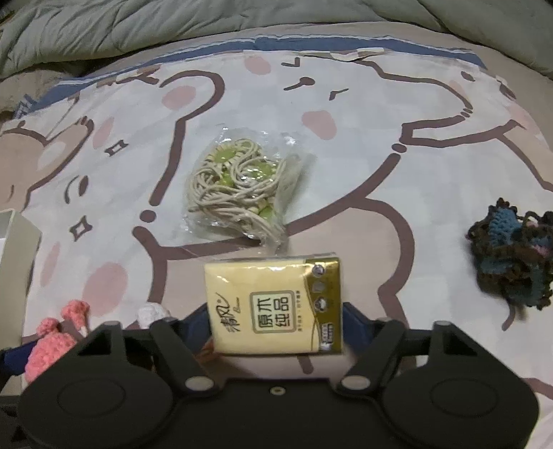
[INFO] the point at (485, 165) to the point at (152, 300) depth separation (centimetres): 2.9
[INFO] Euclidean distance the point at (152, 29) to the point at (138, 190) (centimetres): 41.5
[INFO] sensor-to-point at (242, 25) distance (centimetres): 40.4
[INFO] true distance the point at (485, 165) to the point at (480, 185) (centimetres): 3.0
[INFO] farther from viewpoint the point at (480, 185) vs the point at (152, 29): point at (152, 29)
